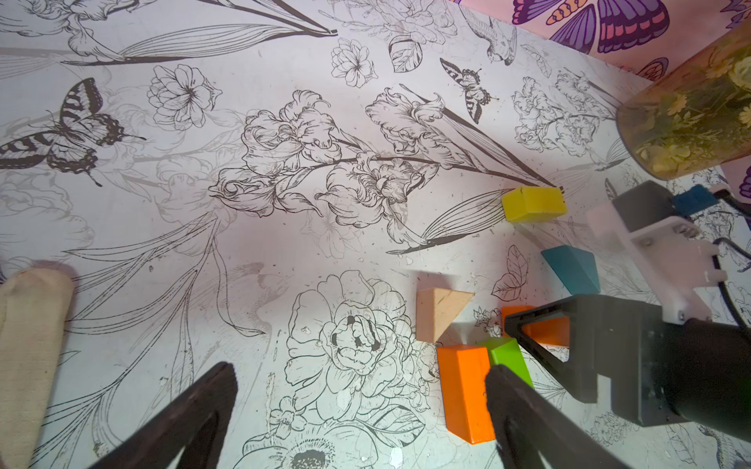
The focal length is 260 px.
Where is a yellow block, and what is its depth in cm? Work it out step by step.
Pixel: (533, 204)
Opposite edges: (502, 204), (565, 204)
Size in pixels = 565 - 502 = 63 px
Physical size ≈ 6.8 cm
Distance = focal length * physical size / size in pixels = 260 * 6.8 / 63 = 28.1 cm
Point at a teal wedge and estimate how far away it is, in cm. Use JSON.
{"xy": [573, 269], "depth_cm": 28.7}
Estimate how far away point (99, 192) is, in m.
0.19
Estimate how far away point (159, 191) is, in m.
0.20
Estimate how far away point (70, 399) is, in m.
0.15
